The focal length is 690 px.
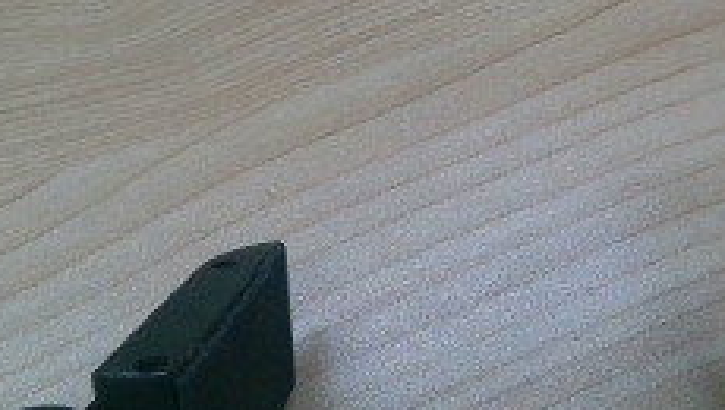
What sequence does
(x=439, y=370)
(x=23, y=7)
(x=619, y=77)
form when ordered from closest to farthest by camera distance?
(x=439, y=370) < (x=619, y=77) < (x=23, y=7)

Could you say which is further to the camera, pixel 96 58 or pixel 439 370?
pixel 96 58

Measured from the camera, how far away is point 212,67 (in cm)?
14.5

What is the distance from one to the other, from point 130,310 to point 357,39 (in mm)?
70

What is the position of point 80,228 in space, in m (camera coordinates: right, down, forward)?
(-0.049, 0.004, 0.127)

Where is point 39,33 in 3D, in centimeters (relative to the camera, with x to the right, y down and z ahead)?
(-6.7, -3.6, 15.5)

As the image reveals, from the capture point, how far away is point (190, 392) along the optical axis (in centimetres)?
6.8

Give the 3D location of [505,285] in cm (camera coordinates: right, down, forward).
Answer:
(2.4, 1.3, 11.2)

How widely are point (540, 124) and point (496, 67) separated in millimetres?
17

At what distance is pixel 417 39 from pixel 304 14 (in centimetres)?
2.5

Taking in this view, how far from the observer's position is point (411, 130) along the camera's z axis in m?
0.132

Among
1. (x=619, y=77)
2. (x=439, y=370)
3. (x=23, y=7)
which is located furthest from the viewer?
(x=23, y=7)

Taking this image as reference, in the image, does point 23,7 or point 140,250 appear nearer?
point 140,250

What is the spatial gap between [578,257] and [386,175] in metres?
0.038

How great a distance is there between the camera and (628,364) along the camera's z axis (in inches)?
4.03

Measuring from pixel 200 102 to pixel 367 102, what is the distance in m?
0.033

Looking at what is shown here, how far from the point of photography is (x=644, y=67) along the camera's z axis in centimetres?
13.4

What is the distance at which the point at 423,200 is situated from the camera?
4.84 inches

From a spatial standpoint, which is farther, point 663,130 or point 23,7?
point 23,7

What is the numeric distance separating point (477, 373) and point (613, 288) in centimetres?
2.7

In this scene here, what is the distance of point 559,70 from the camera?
13.6cm

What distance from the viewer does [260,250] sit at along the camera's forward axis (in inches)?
3.66

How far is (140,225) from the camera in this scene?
0.415 ft
